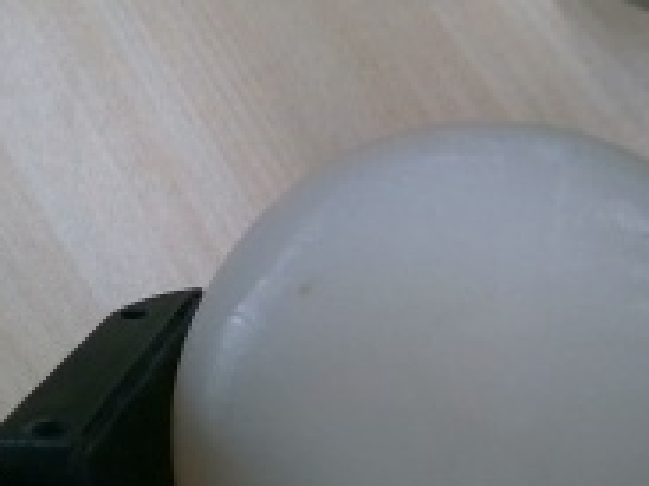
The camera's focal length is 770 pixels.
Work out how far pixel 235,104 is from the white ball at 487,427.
Approx. 0.110 m.
